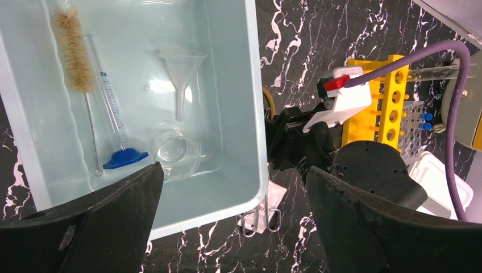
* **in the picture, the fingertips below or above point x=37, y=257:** above
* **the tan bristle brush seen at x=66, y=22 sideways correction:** left: 18.2 centimetres
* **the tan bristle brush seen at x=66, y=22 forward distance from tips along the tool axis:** 18.2 centimetres
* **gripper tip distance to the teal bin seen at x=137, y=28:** 27.3 centimetres
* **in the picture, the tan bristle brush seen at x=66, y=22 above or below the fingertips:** above
